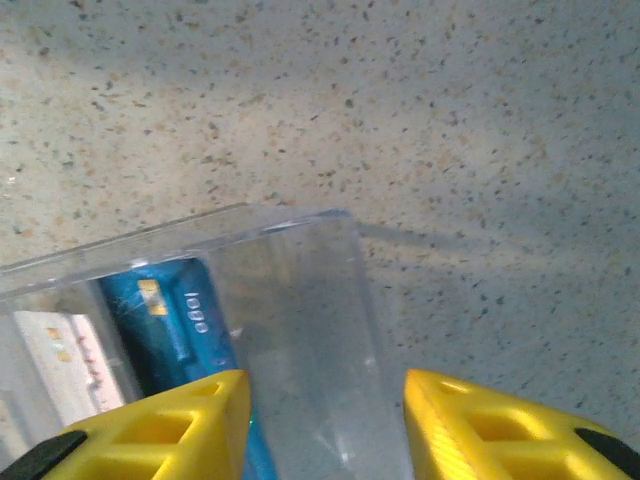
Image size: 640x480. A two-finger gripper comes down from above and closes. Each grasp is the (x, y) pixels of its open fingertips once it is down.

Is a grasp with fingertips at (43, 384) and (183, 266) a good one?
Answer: No

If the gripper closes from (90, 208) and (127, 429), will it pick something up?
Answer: Yes

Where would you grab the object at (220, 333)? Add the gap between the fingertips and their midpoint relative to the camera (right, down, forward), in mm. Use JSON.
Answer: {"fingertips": [[93, 230], [199, 379]], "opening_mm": 61, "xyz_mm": [-57, 22, 129]}

